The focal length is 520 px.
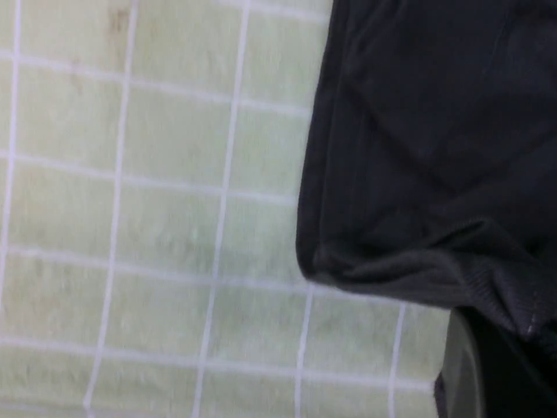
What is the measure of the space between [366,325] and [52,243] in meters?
0.154

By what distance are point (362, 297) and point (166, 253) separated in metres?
0.098

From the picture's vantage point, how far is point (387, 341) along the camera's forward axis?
26.3 cm

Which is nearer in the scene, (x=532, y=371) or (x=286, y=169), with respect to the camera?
(x=532, y=371)

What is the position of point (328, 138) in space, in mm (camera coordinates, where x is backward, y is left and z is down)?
(-247, -23, -33)

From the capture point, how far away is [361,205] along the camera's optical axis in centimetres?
24.7

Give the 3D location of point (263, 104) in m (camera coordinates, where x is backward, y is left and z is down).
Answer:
(-0.242, 0.007, -0.048)

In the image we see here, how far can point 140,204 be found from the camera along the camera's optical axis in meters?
0.243

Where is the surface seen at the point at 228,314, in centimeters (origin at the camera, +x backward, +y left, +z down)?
(-25.4, 2.4, 5.1)

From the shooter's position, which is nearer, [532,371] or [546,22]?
[532,371]

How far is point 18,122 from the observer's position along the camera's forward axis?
233 mm

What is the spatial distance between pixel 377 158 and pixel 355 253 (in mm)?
46

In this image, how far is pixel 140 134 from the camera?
239mm

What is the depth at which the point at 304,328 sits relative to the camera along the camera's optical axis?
0.259m

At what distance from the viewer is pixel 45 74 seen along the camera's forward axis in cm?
23.1

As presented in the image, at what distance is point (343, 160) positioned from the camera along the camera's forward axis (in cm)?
24.6

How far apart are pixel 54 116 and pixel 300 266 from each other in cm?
13.0

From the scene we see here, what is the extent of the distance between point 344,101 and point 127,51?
0.325ft

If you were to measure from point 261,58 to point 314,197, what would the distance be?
0.068 metres

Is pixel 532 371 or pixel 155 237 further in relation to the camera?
pixel 155 237

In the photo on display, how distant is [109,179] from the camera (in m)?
0.240
